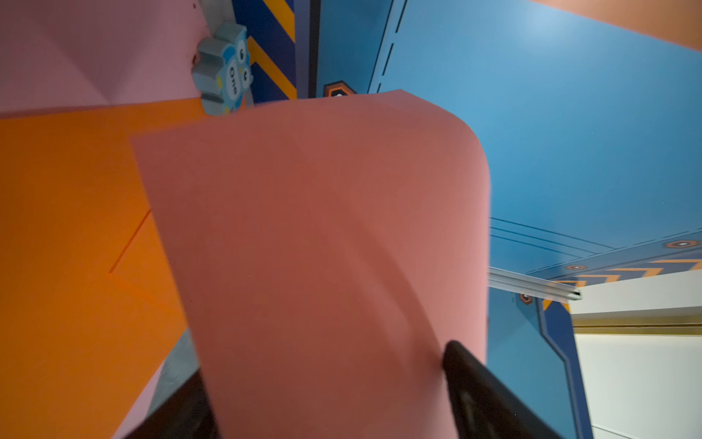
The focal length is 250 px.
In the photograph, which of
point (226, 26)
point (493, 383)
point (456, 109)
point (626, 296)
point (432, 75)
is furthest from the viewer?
point (626, 296)

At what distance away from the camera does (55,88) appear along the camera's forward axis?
0.105 metres

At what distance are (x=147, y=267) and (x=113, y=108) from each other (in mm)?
108

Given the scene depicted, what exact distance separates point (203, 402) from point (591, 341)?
2.398 metres

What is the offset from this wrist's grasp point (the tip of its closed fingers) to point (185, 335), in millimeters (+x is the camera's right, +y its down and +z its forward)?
(-173, 73, 174)

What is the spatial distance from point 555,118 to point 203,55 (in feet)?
1.202

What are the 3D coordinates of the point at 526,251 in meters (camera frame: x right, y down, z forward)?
(0.458, 0.083, 0.613)

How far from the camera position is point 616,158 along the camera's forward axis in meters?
0.318

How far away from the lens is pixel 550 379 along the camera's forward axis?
682 mm

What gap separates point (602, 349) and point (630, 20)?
2.182 meters

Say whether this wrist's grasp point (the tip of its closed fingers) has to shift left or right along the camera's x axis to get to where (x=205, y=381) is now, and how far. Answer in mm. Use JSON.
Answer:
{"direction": "left", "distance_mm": 37}

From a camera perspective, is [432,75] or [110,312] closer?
[110,312]

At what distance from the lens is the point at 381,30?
23.5 cm

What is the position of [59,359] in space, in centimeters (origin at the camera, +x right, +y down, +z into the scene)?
(-15.3, 7.2, 13.2)

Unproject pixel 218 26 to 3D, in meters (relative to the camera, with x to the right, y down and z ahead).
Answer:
(-0.108, -0.152, 0.211)

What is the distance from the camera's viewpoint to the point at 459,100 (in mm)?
284

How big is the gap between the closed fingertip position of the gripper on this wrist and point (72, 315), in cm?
15.3

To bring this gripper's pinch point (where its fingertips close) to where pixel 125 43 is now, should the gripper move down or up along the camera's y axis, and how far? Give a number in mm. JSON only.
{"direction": "up", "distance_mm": 137}

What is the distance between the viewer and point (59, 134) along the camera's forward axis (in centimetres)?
11.0

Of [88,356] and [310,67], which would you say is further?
[310,67]

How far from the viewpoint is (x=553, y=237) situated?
53.1cm

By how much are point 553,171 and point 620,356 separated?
195.0 centimetres

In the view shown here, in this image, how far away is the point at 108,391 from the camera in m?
0.172

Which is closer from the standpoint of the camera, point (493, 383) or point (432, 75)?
point (493, 383)

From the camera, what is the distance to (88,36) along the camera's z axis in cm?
11.4

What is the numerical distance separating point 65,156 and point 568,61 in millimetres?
374

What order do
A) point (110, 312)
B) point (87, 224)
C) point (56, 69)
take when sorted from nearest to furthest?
point (56, 69) → point (87, 224) → point (110, 312)
